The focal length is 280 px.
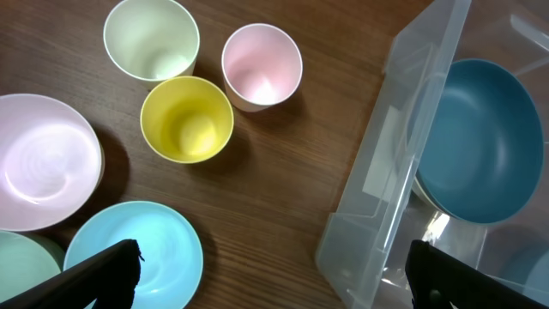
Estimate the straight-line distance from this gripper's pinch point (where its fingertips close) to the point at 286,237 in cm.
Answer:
25.1

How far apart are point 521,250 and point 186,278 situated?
48.4 centimetres

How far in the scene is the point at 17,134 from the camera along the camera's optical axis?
0.896 ft

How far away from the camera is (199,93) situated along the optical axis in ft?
0.887

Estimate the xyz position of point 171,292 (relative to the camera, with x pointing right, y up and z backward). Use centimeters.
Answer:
(-11.1, -14.6, -29.4)

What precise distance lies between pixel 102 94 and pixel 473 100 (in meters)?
0.469

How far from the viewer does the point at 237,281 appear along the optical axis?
32.0cm

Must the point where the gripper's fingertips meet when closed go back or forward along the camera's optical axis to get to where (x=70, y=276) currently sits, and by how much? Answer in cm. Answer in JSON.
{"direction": "back", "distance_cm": 2.8}

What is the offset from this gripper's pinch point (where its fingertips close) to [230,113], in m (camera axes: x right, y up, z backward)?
(-0.039, 0.070, -0.152)

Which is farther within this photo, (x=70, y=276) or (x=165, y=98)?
(x=165, y=98)

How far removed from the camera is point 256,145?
0.335 metres

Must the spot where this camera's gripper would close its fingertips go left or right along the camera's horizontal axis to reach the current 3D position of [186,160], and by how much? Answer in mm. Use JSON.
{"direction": "left", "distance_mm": 92}

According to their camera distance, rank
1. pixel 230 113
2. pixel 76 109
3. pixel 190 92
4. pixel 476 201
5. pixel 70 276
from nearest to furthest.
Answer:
1. pixel 70 276
2. pixel 230 113
3. pixel 190 92
4. pixel 76 109
5. pixel 476 201

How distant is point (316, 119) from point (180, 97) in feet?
0.547

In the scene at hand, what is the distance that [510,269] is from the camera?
0.406 metres

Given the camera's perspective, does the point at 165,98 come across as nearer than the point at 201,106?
Yes

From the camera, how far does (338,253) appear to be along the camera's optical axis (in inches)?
11.08

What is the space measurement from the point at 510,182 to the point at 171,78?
42.7cm

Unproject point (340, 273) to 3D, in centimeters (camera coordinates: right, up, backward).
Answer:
(6.0, -10.9, -25.5)

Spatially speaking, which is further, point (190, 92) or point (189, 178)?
point (189, 178)

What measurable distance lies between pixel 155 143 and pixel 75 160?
0.359 feet

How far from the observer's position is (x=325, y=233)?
0.345 m

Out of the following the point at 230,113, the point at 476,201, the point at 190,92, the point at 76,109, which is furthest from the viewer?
the point at 476,201

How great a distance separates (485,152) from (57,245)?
0.534 meters

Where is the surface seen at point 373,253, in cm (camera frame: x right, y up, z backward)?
(7.6, -7.6, -21.4)

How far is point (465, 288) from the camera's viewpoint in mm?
67

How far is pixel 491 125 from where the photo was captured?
1.255 feet
